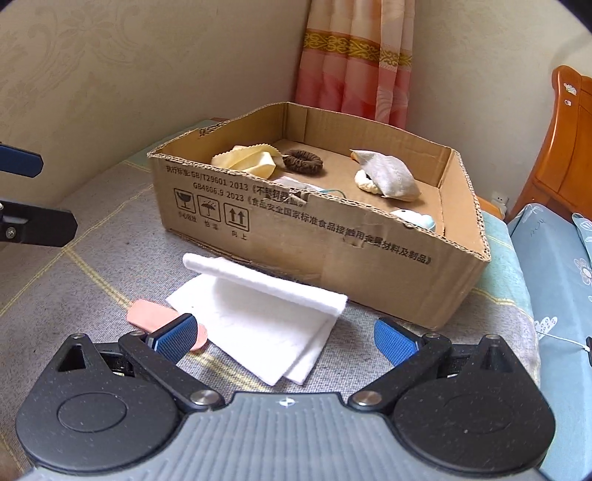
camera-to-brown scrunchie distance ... 0.30 meters
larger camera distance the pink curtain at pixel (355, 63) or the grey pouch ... the pink curtain
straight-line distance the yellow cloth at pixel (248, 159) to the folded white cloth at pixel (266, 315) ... 0.16 meters
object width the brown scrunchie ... 0.05 meters
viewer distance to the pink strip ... 0.17 meters
